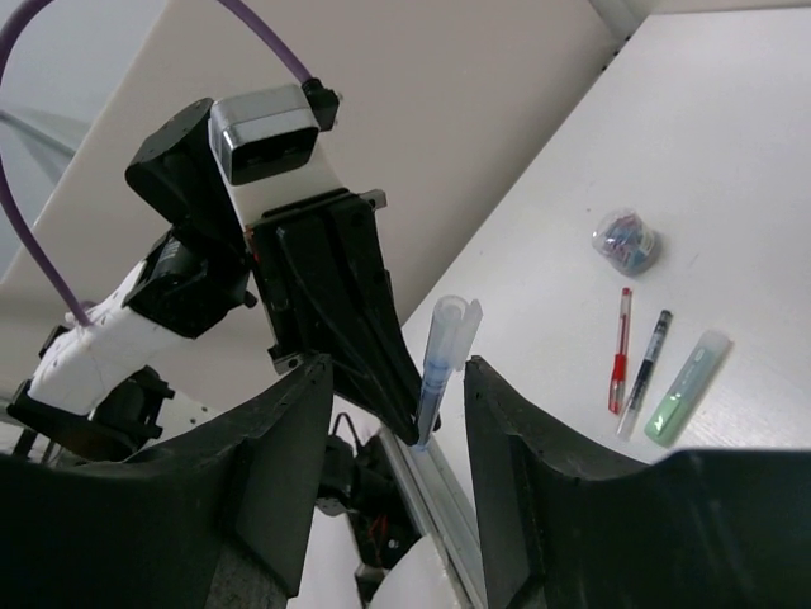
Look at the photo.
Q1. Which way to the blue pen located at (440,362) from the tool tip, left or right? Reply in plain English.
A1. Right, judging by the image.

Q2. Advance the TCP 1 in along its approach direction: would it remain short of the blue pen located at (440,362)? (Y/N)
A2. N.

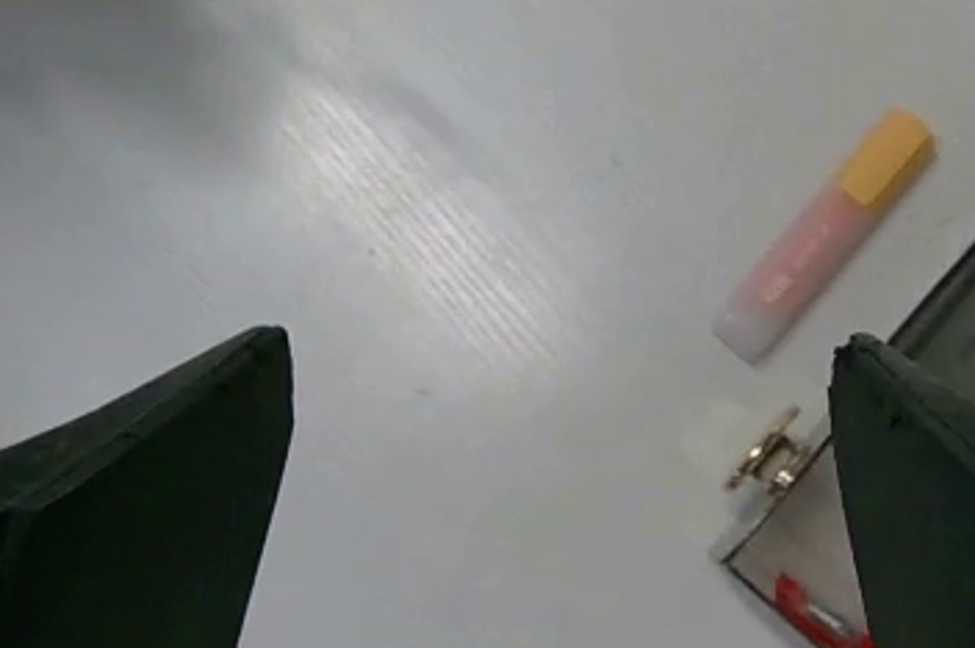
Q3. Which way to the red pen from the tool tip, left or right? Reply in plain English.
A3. Right, judging by the image.

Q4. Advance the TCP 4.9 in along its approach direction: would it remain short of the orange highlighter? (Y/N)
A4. Y.

